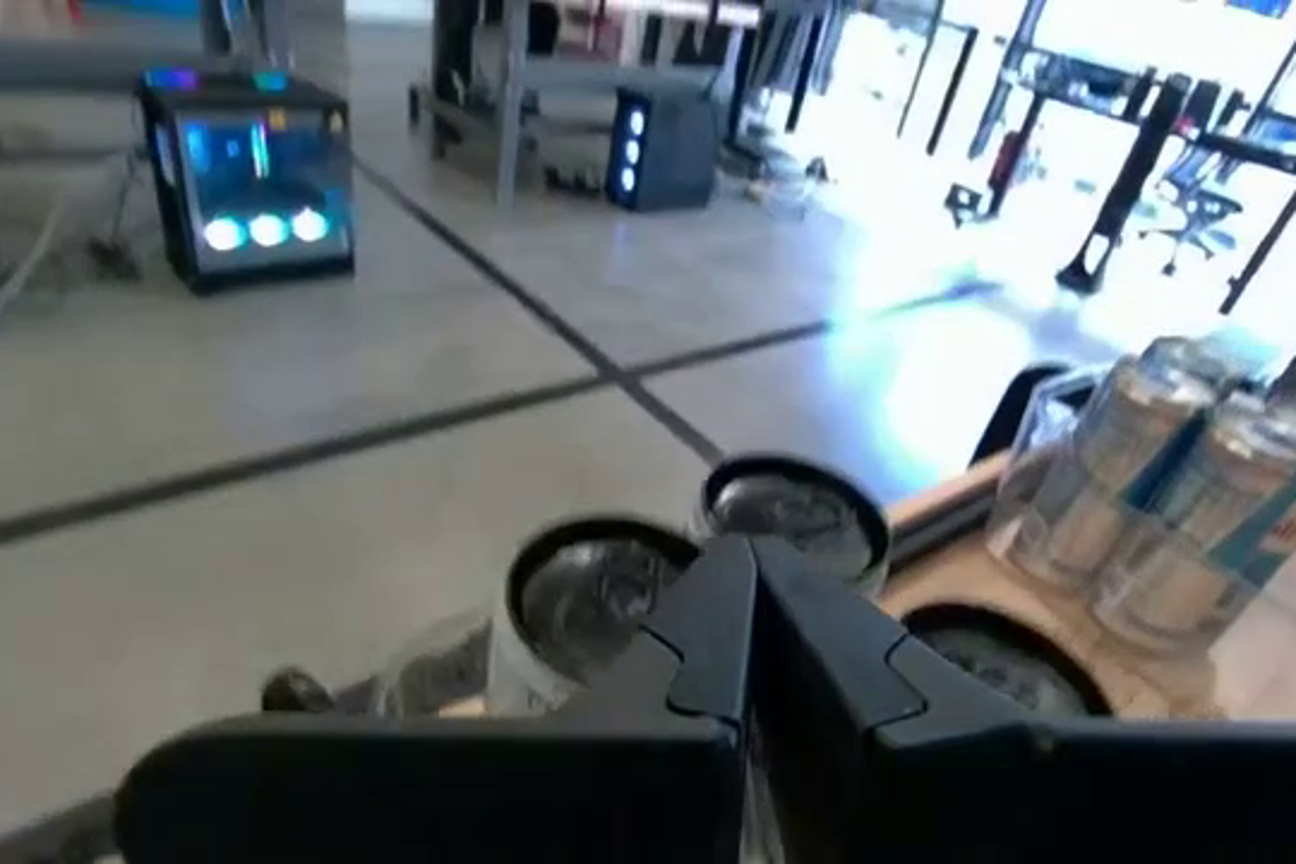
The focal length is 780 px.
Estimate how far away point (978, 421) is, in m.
2.420
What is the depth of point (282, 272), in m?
2.285
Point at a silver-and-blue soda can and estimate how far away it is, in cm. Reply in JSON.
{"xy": [1174, 591], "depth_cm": 41.6}
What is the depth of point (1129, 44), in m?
3.704
